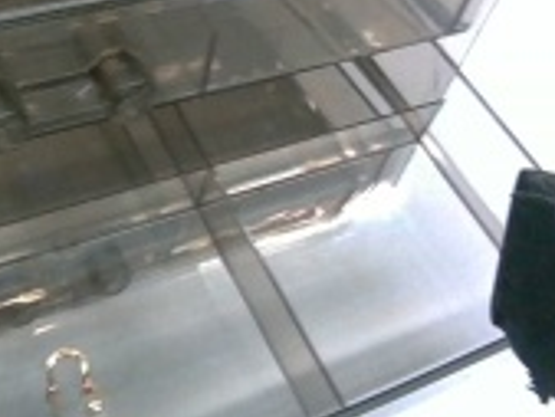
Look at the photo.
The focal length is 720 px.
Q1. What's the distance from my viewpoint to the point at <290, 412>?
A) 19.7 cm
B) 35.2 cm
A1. A) 19.7 cm

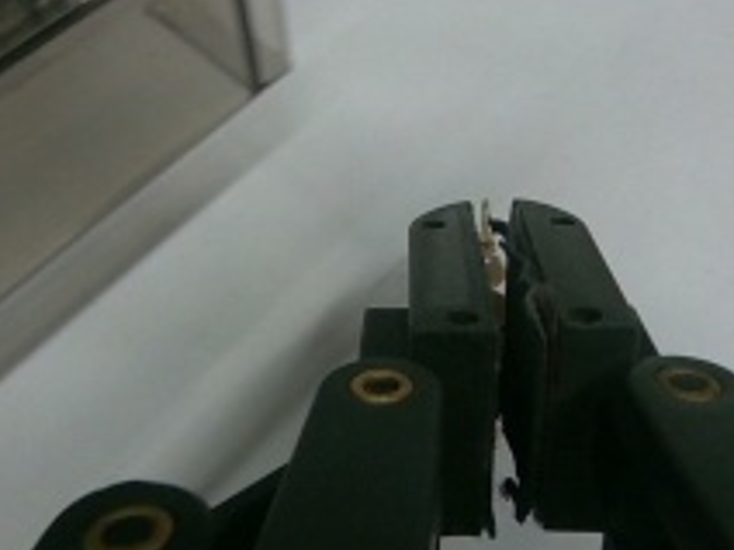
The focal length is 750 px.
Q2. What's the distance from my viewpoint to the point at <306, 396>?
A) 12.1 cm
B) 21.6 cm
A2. A) 12.1 cm

